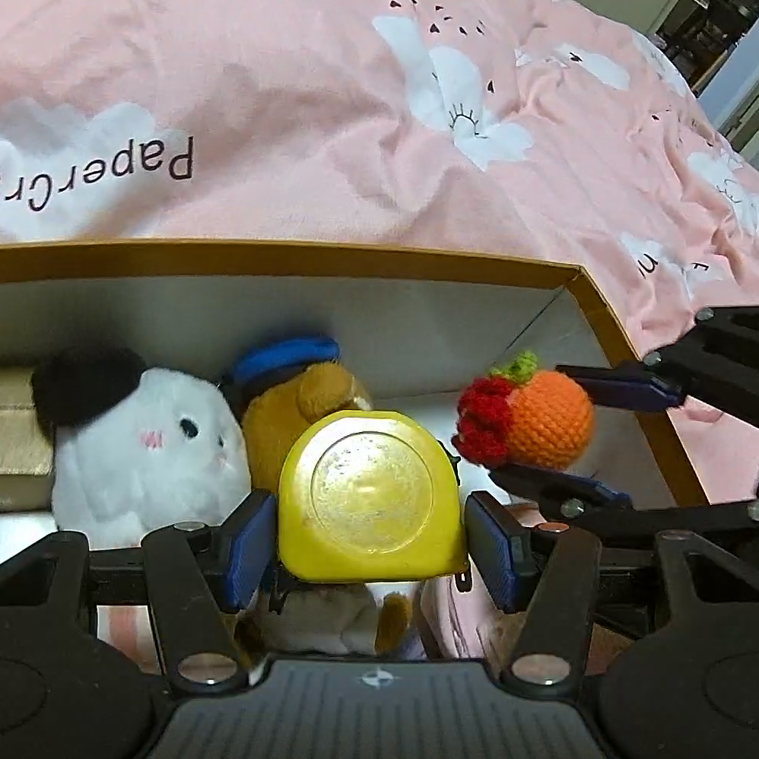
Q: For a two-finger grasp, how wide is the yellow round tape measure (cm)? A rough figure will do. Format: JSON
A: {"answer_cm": 5}
